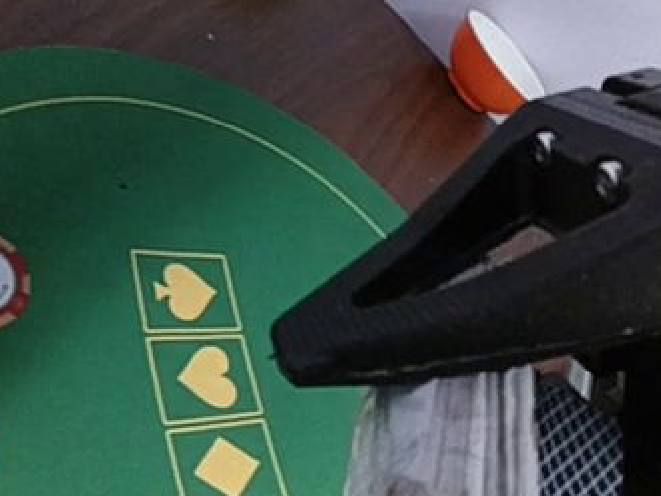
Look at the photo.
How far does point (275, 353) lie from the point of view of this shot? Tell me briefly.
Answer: 114 millimetres, roughly.
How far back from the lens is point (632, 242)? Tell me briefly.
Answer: It's about 92 millimetres away.
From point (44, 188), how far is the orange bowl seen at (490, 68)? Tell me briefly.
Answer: Approximately 415 millimetres.
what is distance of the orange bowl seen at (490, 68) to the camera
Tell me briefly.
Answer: 579 millimetres, roughly.
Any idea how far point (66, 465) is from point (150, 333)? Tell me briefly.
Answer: It comes to 78 millimetres.
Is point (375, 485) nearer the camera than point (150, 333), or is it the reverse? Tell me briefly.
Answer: Point (375, 485) is in front.
